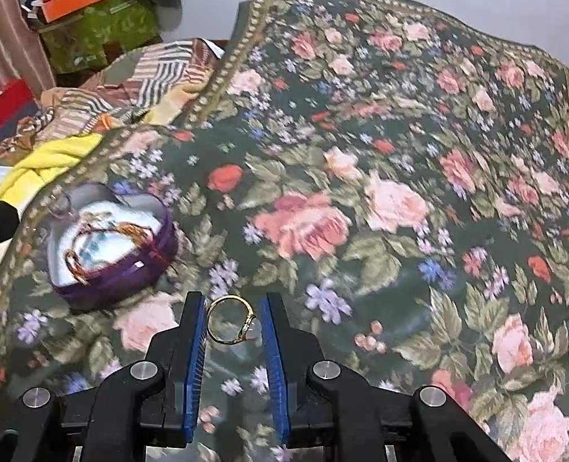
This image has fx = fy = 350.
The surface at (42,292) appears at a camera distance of 22.3 cm.
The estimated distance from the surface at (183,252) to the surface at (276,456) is 15.7 cm.
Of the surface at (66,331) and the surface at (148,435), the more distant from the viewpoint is the surface at (66,331).
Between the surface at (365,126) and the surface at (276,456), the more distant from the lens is the surface at (365,126).
